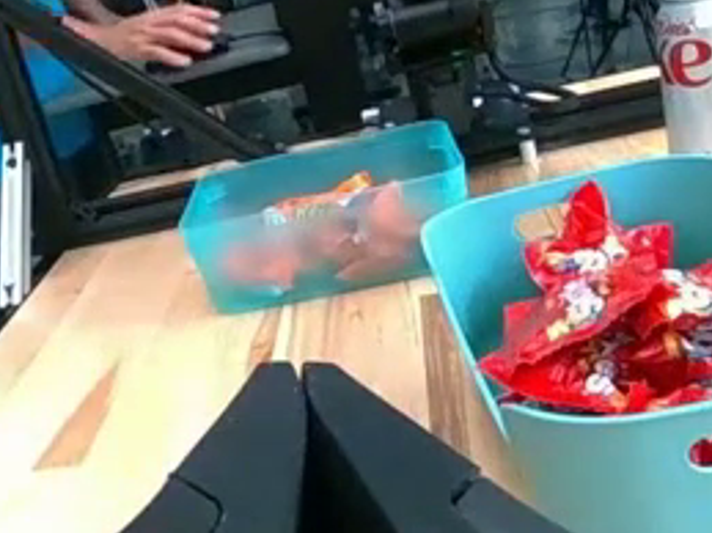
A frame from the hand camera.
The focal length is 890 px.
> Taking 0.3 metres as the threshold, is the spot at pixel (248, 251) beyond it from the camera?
Yes
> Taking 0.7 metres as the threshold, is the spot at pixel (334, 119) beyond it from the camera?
Yes
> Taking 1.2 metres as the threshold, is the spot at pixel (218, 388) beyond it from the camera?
No
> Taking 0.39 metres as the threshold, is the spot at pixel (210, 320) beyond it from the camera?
Yes
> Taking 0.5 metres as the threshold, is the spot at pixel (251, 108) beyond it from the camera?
Yes
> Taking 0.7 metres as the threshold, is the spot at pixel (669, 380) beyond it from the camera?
No
